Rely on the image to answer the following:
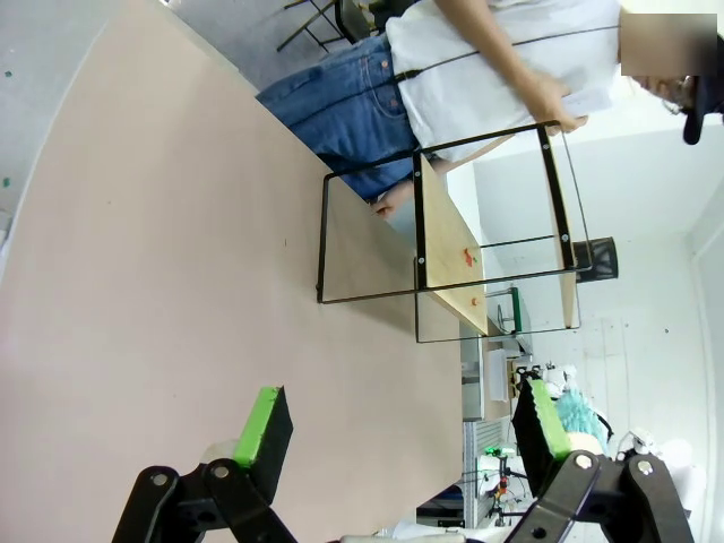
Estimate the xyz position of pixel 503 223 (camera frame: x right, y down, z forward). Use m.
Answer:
(1.142, -0.436, 3.144)

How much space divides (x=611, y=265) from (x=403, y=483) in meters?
0.578

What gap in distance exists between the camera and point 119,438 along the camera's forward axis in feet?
0.889

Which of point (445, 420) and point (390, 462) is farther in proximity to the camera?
point (445, 420)

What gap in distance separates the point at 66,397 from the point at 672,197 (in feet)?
11.879

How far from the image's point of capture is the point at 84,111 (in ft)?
0.890

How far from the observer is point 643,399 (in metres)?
2.946

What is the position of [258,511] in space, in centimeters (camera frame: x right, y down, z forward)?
(-2.3, 5.2, 7.9)

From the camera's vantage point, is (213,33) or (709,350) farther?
(709,350)

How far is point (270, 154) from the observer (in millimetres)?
511

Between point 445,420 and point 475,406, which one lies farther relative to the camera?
point 475,406

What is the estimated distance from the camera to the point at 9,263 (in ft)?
0.688

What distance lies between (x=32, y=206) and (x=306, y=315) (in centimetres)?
36.6

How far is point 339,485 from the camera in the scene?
54.5cm

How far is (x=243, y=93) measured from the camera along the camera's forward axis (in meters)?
0.467

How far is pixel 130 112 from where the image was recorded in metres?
0.317

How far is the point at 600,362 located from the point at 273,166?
367.6 cm

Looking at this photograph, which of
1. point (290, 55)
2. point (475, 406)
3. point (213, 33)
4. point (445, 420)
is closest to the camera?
point (445, 420)

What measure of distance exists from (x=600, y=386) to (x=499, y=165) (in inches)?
87.96

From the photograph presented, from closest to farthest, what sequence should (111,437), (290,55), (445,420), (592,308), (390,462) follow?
(111,437) < (390,462) < (445,420) < (290,55) < (592,308)

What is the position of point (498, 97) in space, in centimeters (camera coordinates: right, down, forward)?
(25.4, -33.5, 68.4)

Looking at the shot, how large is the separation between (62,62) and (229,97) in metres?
0.882

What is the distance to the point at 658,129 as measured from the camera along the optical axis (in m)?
1.969
